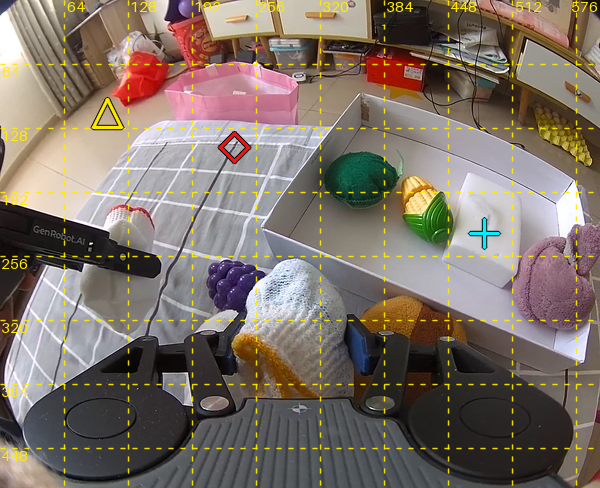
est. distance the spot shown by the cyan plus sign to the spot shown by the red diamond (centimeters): 31.4
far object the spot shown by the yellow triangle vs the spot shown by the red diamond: spot shown by the yellow triangle
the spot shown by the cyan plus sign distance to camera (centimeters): 20.2
